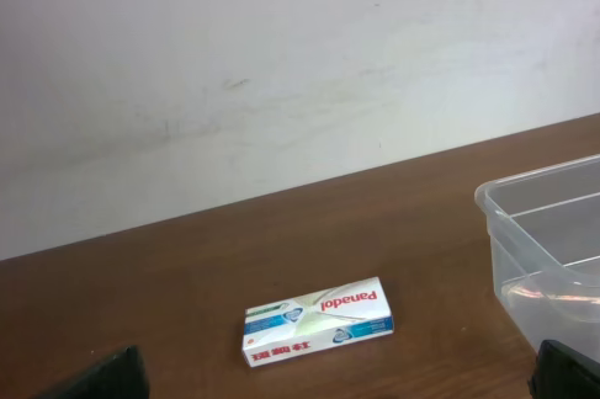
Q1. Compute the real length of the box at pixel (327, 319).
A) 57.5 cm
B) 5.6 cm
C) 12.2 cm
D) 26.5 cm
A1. C

